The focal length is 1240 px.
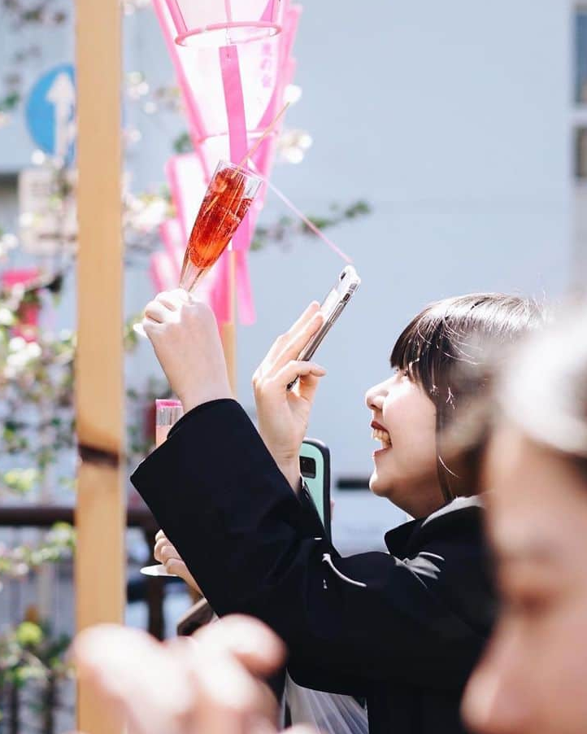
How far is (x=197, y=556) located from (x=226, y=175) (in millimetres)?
556

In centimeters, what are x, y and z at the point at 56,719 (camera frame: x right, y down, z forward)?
(-73, 108, 385)

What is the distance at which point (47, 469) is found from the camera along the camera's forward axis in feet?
13.2

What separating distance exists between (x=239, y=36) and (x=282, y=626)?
92 centimetres

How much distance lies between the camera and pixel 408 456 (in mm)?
1423

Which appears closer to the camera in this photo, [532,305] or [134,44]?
[532,305]

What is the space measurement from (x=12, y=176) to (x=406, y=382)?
7.42m

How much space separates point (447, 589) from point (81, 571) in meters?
0.51

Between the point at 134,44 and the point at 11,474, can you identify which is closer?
the point at 11,474

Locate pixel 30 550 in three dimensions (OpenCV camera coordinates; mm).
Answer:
(-817, 569, 3879)

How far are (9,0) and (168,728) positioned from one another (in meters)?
4.76

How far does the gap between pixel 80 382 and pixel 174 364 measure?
0.94ft

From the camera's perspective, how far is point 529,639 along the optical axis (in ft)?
1.84

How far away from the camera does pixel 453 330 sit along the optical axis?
142cm

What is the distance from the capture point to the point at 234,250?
2.15 metres

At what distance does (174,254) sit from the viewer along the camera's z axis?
2810mm

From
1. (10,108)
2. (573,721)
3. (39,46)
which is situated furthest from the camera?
(39,46)

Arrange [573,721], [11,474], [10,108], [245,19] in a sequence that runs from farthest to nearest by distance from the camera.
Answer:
[10,108]
[11,474]
[245,19]
[573,721]

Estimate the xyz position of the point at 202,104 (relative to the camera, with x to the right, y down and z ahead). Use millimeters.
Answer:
(-144, -413, 1939)

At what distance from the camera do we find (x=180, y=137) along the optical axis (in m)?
4.29

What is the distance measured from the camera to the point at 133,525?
3584 mm

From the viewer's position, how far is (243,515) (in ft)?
3.88
